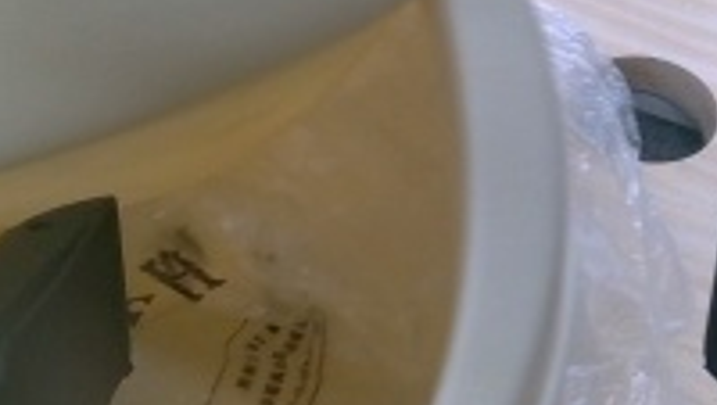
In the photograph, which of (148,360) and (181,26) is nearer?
(181,26)

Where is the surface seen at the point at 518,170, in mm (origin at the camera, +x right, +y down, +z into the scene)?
(15, -3, 75)

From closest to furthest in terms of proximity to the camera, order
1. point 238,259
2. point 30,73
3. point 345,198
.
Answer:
point 30,73, point 345,198, point 238,259

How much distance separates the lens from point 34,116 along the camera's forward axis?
5.5 centimetres

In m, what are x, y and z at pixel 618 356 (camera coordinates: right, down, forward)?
(0.067, 0.040, 0.201)

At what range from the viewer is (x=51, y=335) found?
7.6 centimetres

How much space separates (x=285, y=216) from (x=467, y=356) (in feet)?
0.411

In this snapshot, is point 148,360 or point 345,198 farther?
point 148,360

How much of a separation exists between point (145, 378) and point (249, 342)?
30 millimetres

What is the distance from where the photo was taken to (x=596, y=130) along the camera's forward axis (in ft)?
0.745

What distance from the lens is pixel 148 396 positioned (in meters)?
0.209

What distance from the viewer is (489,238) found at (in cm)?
7.4

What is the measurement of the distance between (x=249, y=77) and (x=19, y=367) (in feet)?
0.109

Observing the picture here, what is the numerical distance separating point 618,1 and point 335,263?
179mm

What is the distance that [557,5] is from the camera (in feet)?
1.002

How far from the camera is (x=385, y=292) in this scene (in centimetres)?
19.4

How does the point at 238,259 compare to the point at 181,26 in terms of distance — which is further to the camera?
the point at 238,259

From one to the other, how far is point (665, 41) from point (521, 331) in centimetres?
25.1

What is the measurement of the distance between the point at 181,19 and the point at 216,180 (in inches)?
5.53

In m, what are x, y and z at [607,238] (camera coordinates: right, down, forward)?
(0.068, 0.010, 0.213)

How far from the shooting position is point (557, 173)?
77mm

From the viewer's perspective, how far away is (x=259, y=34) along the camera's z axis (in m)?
0.062

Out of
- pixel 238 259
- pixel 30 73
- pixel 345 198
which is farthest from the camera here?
pixel 238 259
